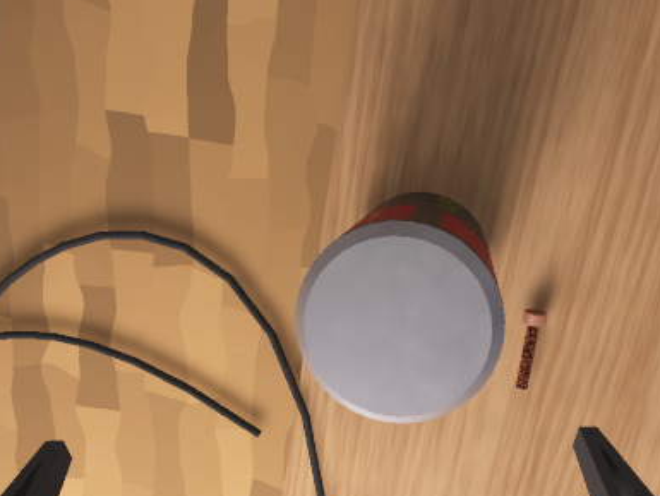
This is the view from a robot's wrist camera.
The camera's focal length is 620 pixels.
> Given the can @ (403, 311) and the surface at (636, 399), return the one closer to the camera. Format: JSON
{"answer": "can @ (403, 311)"}
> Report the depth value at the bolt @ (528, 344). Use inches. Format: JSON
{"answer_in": 11.6}
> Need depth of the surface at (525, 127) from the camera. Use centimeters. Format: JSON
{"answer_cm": 28.9}
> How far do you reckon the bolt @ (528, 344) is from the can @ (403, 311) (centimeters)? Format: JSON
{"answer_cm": 13.2}
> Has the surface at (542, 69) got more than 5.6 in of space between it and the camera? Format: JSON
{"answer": true}
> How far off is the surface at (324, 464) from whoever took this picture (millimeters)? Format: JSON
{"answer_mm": 337}
